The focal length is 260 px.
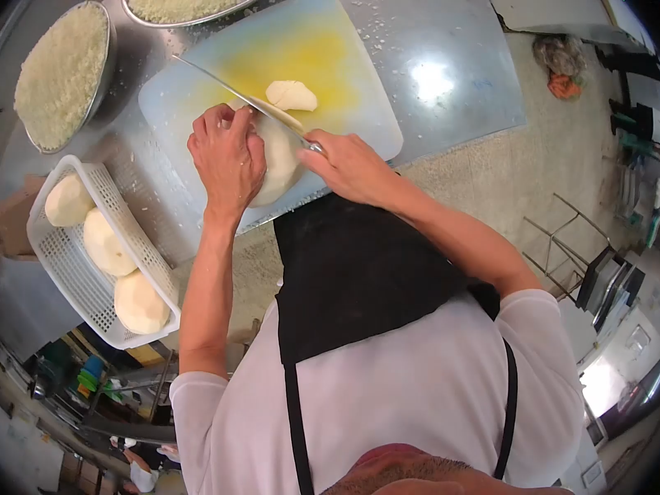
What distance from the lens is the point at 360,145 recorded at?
0.943 ft

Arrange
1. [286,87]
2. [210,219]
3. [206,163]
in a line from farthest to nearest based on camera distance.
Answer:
[286,87]
[210,219]
[206,163]

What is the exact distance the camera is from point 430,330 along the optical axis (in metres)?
0.190

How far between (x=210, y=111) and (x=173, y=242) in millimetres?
355

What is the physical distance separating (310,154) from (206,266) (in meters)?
0.196

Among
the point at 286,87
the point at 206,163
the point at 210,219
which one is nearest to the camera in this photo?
the point at 206,163

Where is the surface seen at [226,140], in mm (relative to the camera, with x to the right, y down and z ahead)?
(-120, -126, 261)

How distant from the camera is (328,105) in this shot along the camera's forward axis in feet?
1.221

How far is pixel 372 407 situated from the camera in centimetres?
15.1

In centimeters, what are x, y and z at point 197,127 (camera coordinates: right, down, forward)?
(-16.6, -15.1, 26.3)

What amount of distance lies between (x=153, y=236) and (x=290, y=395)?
499mm

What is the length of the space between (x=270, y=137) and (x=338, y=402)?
30.8 centimetres

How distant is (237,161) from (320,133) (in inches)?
4.25

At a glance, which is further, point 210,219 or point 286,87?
point 286,87

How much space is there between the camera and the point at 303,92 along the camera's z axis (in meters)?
0.353

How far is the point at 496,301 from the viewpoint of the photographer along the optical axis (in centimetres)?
19.9

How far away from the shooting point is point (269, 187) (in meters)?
0.338

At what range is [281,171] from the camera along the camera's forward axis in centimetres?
32.8

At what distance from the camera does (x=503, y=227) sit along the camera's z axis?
1.578 m

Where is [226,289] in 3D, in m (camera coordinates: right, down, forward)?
(-0.147, 0.060, 0.339)

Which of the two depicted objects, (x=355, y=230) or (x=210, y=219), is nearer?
(x=210, y=219)

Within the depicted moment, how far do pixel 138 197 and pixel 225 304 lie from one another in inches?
12.82
